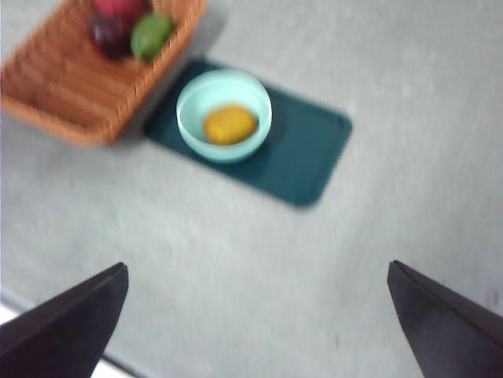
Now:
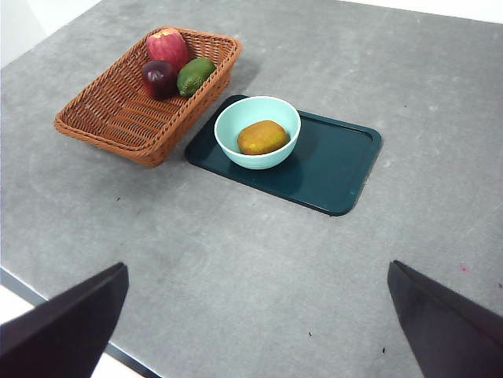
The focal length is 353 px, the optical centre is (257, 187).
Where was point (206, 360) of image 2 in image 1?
[174, 355]
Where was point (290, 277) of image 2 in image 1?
[255, 274]
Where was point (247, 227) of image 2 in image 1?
[213, 220]
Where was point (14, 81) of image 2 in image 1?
out of view
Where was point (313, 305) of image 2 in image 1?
[276, 302]
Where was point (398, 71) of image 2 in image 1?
[376, 40]
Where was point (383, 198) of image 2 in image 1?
[348, 191]
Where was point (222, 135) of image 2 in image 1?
[185, 120]
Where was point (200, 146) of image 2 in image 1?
[162, 121]
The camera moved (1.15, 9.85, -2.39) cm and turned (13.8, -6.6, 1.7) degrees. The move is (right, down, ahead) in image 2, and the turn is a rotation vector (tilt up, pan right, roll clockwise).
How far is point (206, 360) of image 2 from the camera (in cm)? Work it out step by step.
Same point in image 1: (174, 355)
Lens distortion: small
With the camera's turn undone = (174, 355) rotated by (-13.8, 6.6, -1.7) degrees = (213, 472)
Disparity in y = 472 - 360 = 112 px
Pixels from centre = 472 - 187 = 285 px
Depth = (focal length × move down - pixels from centre × move ahead) / disparity = (353 × 9.85 - 285 × (-2.39)) / 112 = (3477.05 - (-681.15)) / 112 = 4158.2 / 112 = 37.1 cm
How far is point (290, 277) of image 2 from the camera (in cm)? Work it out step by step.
Same point in image 1: (255, 274)
Lens distortion: small
With the camera's turn undone = (255, 274) rotated by (-13.8, 6.6, -1.7) degrees = (302, 372)
Disparity in y = 372 - 277 = 95 px
Pixels from centre = 372 - 187 = 185 px
Depth = (focal length × move down - pixels from centre × move ahead) / disparity = (353 × 9.85 - 185 × (-2.39)) / 95 = (3477.05 - (-442.15)) / 95 = 3919.2 / 95 = 41.3 cm
